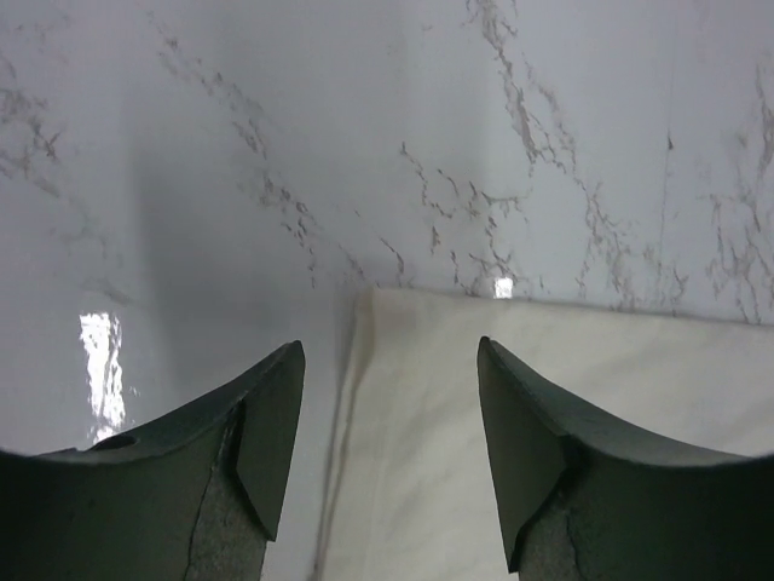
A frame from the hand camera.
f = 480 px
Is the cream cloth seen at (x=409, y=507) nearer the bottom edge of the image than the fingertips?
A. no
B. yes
B
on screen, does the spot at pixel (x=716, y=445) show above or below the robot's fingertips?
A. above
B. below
B
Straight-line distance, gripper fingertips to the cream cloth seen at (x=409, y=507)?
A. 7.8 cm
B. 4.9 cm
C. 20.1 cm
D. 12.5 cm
A
